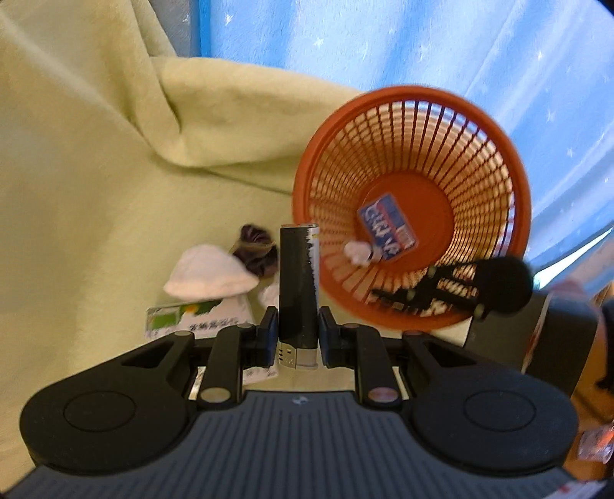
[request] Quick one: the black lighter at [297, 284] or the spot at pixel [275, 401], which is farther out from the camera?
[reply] The black lighter at [297, 284]
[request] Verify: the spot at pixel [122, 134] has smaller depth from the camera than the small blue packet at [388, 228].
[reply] Yes
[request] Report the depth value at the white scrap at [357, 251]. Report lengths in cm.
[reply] 32.2cm
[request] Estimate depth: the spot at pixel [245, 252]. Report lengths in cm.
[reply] 31.8cm
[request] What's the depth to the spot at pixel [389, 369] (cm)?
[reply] 7.4cm
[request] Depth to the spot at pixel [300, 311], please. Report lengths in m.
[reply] 0.131m
